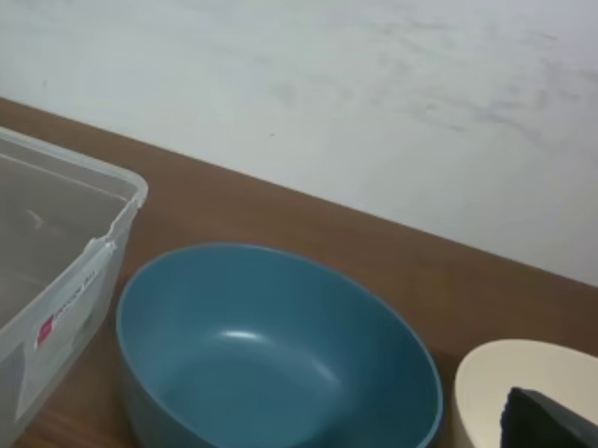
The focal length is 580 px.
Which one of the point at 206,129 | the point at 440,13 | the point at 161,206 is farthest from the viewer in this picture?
the point at 206,129

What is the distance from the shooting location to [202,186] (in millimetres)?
588

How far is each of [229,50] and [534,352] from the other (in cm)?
39.3

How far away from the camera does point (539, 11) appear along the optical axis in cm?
55.4

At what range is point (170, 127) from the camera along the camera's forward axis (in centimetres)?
63.1

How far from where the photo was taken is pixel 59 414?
11.39 inches

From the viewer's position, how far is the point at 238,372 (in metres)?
0.358

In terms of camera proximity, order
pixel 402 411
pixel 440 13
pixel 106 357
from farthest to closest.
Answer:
pixel 440 13 → pixel 106 357 → pixel 402 411

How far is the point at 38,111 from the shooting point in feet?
2.059

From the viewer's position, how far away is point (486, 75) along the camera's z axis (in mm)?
581

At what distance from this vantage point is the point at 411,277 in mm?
555

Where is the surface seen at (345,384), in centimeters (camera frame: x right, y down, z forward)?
(2.6, 9.7, 36.4)

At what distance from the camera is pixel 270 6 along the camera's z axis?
0.567 m

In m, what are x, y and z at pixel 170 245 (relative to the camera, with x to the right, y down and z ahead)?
(-0.107, 0.018, 0.471)

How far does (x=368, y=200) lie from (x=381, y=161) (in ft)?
0.152

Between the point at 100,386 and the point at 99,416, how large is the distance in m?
0.022

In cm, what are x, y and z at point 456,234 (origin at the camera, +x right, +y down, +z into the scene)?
(16.3, 1.1, 65.7)

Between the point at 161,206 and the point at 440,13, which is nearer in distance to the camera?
the point at 161,206

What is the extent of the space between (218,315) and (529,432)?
0.286 m

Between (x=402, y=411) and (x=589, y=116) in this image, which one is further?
(x=589, y=116)

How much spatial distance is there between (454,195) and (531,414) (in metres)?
0.560

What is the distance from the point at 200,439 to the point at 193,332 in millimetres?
125

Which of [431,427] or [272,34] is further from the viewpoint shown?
[272,34]
